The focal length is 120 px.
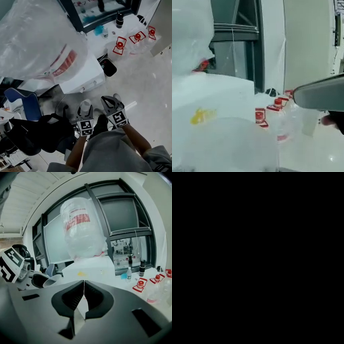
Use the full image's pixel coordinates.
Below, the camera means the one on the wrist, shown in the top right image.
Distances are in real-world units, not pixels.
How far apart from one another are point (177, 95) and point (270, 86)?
1293mm

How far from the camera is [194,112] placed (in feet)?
0.568

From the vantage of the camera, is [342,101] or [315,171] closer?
[342,101]

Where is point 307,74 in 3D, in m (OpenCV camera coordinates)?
(0.471, -0.117, 1.180)

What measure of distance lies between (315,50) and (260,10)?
2.263 feet

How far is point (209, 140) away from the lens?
8.2cm

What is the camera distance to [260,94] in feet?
4.787

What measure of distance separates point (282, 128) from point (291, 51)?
731mm

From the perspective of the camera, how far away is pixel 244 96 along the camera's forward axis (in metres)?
0.271

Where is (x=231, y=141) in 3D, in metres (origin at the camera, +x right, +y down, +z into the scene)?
(-0.019, 0.043, 0.086)

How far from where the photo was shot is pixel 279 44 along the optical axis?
1261 millimetres

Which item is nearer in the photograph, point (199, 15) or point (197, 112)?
point (197, 112)

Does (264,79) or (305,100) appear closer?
(305,100)

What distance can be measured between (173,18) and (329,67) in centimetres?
123.3

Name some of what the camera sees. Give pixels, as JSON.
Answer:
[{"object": "clear plastic cup", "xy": [231, 161]}]

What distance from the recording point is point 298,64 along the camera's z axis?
1.208 m

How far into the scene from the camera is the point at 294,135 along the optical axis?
45.26 inches

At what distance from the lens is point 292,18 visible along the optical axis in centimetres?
112.0
